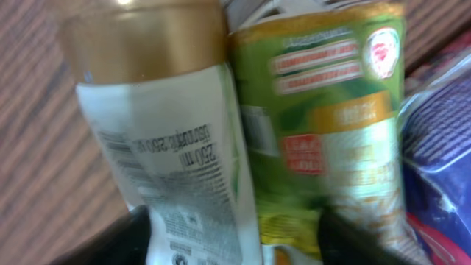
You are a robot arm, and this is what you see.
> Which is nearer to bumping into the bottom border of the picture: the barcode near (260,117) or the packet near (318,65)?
the barcode
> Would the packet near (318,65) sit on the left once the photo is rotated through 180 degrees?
yes
